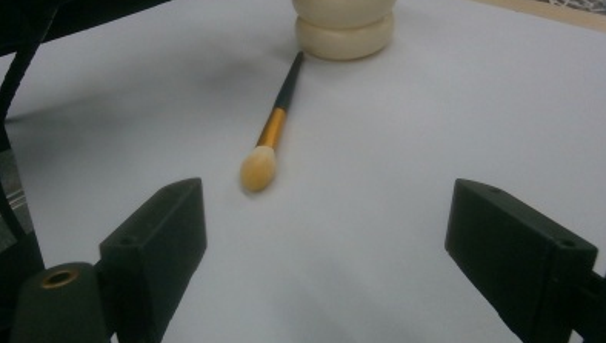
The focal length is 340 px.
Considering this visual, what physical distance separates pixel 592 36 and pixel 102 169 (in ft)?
1.53

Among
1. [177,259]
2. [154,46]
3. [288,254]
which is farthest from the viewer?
[154,46]

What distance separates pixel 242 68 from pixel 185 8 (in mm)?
204

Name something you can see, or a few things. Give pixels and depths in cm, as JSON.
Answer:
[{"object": "holder", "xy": [345, 25], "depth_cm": 30.7}]

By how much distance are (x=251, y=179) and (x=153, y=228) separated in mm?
152

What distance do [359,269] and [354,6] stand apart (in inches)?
8.91

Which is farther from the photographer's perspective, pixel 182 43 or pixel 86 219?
pixel 182 43

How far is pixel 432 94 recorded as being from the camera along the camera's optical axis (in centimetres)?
28.8

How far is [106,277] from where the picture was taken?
0.211 feet

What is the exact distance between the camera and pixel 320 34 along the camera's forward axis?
0.32m

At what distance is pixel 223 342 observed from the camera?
0.16 m

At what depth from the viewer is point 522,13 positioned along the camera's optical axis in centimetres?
37.9

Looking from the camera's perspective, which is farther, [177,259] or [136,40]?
[136,40]

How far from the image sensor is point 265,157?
22.8 centimetres

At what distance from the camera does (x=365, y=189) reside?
22.3 centimetres

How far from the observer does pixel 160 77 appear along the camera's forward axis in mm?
344

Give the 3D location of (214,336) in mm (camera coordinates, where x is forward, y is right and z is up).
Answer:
(166, -45, -83)

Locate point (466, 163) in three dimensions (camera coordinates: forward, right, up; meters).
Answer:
(0.232, 0.112, 0.005)
